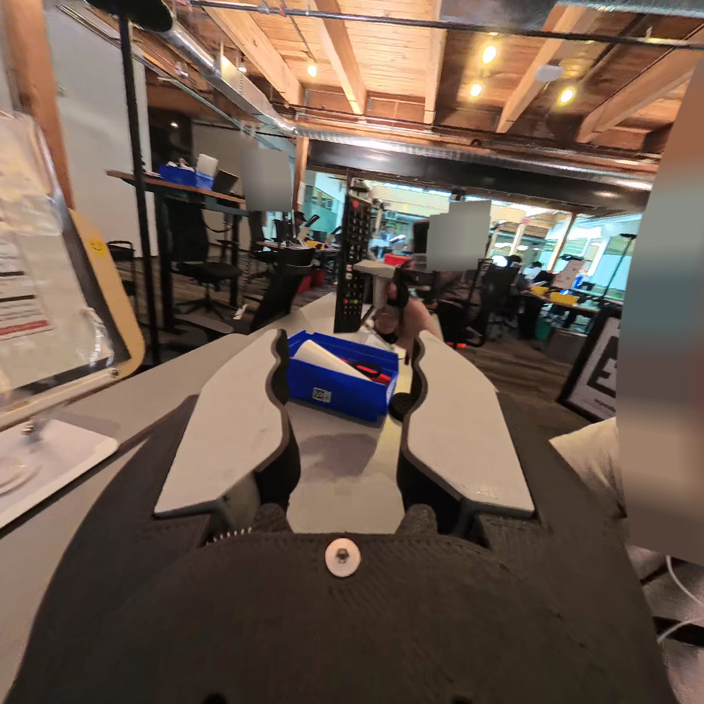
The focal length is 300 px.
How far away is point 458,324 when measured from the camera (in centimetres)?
215.8

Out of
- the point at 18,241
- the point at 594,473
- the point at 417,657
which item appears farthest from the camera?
the point at 594,473

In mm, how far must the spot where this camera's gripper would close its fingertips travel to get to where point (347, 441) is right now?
474

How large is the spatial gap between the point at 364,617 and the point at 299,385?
0.64m

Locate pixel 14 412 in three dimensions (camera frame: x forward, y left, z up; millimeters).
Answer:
(305, 348, -63)

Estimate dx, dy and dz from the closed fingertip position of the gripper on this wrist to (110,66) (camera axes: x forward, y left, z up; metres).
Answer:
(3.915, 3.317, 3.909)

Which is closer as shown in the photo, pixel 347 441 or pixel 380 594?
pixel 380 594

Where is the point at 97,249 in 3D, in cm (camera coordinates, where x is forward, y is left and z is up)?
(41.7, 35.9, 14.5)

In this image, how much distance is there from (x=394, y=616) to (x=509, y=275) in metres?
2.56

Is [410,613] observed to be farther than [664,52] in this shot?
No

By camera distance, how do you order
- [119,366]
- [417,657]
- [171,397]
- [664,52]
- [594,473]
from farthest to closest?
[664,52] → [171,397] → [119,366] → [594,473] → [417,657]

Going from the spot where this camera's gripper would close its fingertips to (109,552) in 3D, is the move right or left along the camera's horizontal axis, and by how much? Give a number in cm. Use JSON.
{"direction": "left", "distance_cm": 4.2}

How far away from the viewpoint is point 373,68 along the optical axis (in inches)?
176.52

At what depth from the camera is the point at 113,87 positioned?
4154mm

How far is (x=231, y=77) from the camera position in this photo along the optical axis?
13.205 ft

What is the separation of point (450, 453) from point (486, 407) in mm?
22

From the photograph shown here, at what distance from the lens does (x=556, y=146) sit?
488.7cm

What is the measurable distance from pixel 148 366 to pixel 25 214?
1870 millimetres

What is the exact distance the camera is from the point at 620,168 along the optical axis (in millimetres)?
4828

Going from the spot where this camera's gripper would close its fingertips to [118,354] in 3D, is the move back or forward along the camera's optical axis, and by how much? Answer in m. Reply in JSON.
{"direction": "forward", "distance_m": 0.283}

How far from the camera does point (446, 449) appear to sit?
7.3 centimetres

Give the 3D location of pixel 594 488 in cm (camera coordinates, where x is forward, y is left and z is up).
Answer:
(38.4, -31.6, -17.7)

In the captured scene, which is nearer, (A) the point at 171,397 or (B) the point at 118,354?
(B) the point at 118,354

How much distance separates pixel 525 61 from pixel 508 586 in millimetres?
5652

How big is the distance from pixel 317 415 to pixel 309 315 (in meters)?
0.92

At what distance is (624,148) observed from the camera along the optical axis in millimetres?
4758

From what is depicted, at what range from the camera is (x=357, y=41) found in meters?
3.96
